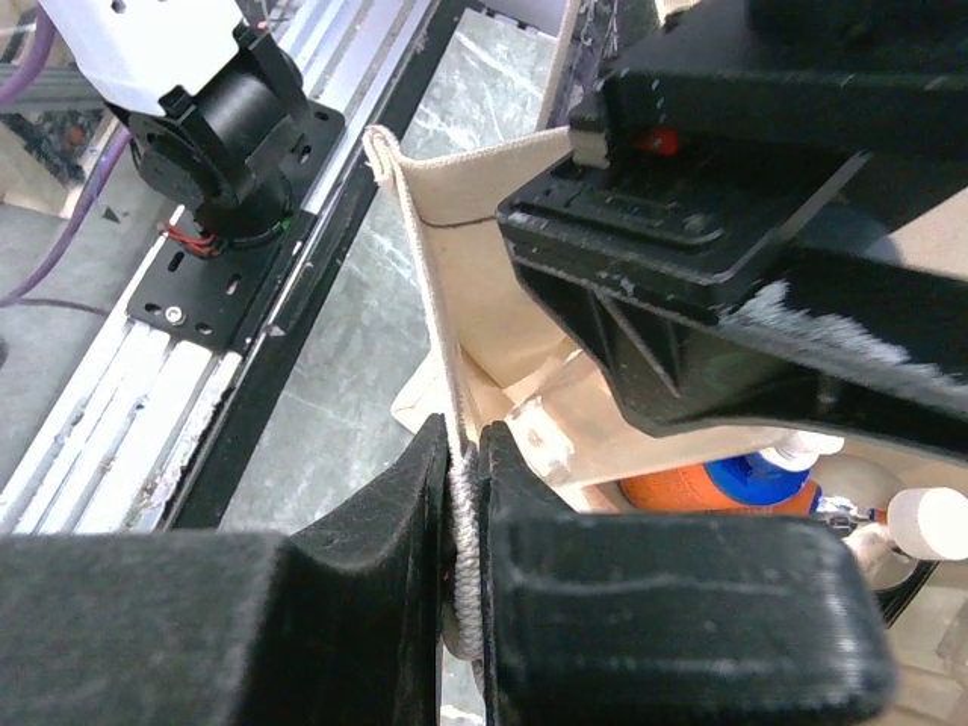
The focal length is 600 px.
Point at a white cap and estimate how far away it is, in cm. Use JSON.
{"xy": [926, 518], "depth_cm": 25.2}
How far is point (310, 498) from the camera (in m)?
0.374
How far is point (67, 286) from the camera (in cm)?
115.1
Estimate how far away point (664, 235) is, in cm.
9.0
